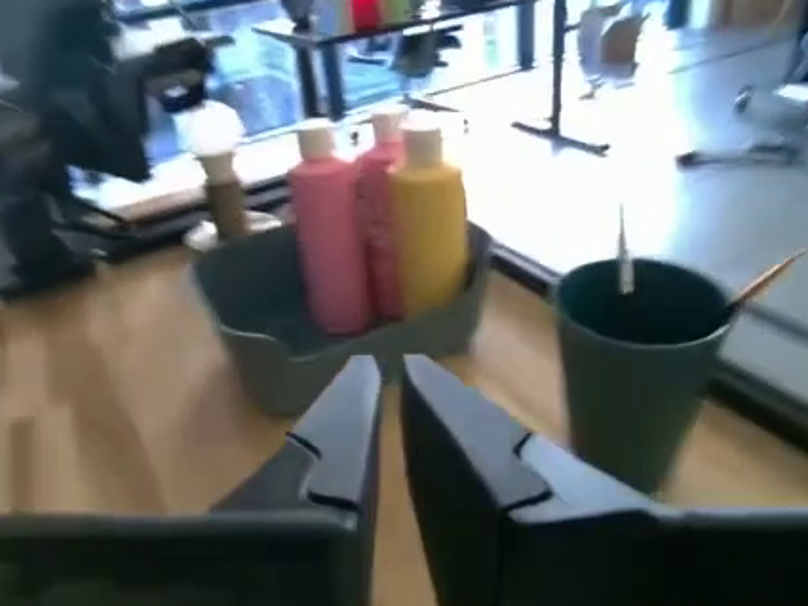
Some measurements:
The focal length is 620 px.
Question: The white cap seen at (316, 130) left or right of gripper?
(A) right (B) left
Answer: (B)

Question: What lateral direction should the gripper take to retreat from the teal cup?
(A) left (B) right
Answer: (A)

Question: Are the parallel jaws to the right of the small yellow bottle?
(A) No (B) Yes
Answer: (A)

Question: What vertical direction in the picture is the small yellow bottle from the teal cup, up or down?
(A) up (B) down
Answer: (A)

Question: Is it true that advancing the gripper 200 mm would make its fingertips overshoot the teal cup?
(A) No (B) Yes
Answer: (B)

